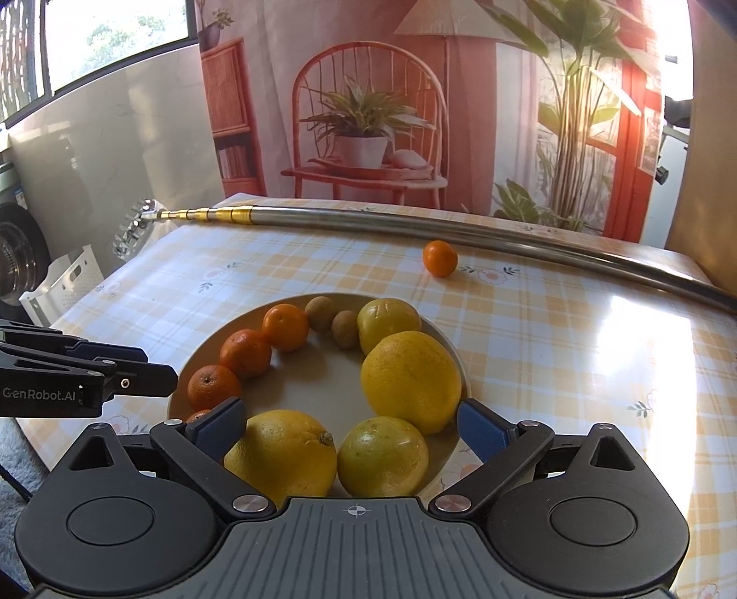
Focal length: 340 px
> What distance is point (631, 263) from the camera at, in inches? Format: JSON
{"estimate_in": 12.2}
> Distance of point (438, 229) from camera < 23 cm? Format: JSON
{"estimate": false}
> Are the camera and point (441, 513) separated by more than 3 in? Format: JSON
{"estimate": false}
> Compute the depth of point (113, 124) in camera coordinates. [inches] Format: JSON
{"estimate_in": 36.1}
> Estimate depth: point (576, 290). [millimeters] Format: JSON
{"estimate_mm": 315}
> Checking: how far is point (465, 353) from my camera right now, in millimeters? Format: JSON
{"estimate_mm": 263}
